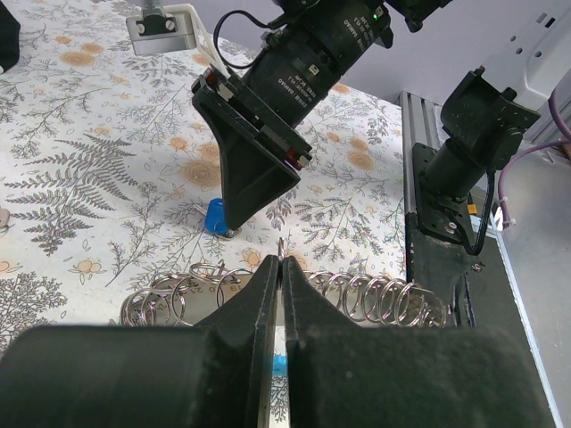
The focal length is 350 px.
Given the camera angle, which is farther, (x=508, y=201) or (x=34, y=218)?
(x=508, y=201)

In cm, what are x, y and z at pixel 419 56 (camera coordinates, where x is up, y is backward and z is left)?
(30.6, -65.1, -25.0)

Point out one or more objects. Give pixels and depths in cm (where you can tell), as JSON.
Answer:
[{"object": "worktop", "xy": [80, 178], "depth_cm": 32.0}, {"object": "keyring", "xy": [280, 246]}]

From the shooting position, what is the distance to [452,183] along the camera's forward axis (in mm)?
431

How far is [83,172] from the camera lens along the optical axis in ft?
1.070

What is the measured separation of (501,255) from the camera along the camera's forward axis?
0.412m

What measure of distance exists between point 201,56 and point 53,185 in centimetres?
35.0

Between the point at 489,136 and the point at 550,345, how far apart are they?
0.218m

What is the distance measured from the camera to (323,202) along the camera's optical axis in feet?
1.289

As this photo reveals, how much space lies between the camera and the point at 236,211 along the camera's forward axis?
0.964ft

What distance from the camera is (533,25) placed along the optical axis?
32.9 cm

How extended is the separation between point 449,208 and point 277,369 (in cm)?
30.0

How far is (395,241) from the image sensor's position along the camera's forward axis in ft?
1.257

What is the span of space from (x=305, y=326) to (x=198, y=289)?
20.7 centimetres

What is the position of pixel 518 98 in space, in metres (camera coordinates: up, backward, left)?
(0.120, -0.342, -0.230)

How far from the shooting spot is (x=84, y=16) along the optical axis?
54.2 cm

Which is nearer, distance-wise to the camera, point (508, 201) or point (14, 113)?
point (14, 113)

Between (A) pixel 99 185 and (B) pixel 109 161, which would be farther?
(B) pixel 109 161
